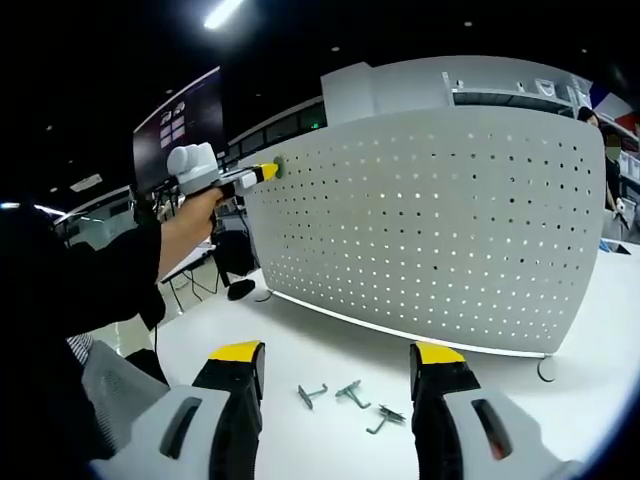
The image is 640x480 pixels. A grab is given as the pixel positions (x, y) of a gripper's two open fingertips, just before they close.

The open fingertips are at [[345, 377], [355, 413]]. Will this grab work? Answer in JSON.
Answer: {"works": true}

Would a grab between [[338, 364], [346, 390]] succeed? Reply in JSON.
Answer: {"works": false, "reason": "finger_hits_object"}

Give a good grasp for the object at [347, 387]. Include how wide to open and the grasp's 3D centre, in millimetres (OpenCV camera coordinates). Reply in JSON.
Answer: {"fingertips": [[351, 380], [352, 406]], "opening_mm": 48, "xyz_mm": [29, 218, 256]}

